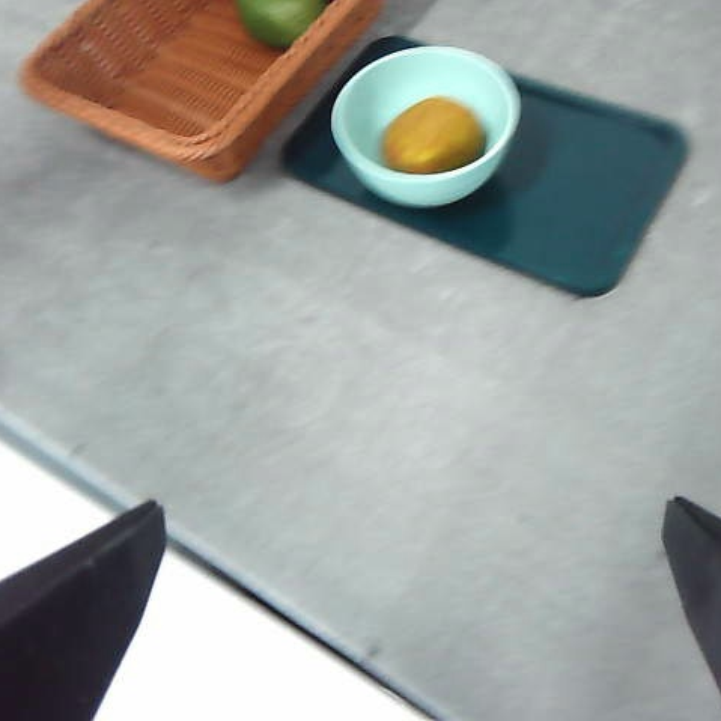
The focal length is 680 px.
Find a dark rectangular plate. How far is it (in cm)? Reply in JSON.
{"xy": [590, 179], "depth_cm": 47.8}
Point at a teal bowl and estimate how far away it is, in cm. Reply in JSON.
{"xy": [425, 193], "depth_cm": 44.6}
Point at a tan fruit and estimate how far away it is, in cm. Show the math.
Location: (432, 134)
Edge pixels: (383, 135), (483, 135)
Span in the image = 483 - 383 = 100 px
Actual span ~ 6.9 cm
Distance = focal length * actual span / span in the image = 680 * 6.9 / 100 = 46.9 cm
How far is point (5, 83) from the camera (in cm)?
58.8
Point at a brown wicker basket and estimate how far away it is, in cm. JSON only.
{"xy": [178, 76], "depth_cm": 55.5}
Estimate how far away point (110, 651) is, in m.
0.106
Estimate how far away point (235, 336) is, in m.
0.449
